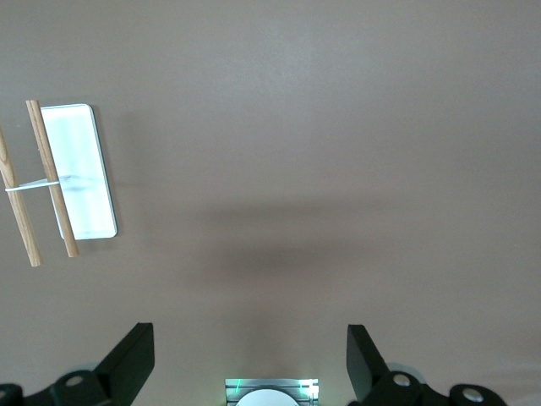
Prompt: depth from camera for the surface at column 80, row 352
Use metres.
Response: It's 0.703 m away.

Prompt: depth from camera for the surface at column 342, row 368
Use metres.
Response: It's 0.687 m away.

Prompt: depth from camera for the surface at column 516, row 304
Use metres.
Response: It's 0.631 m away.

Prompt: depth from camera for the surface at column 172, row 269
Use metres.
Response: It's 0.641 m away.

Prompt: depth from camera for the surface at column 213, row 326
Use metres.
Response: It's 0.672 m away.

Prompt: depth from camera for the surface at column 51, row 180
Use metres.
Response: It's 0.494 m away.

